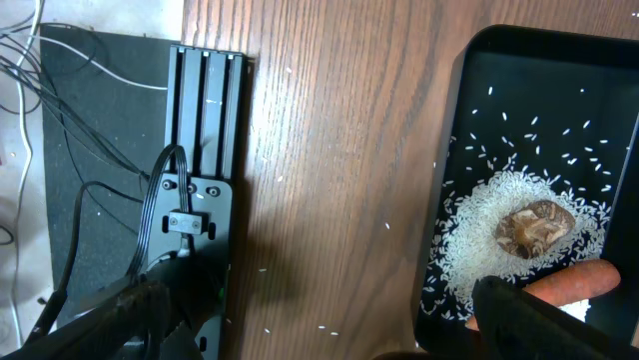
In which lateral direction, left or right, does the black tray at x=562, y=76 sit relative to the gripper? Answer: right
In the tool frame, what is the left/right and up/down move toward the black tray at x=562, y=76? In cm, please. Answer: 20.2 right, 3.2 up
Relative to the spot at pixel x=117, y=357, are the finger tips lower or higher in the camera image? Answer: higher
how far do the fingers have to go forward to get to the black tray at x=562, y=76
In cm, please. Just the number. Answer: 21.0
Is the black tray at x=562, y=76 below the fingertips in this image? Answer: no
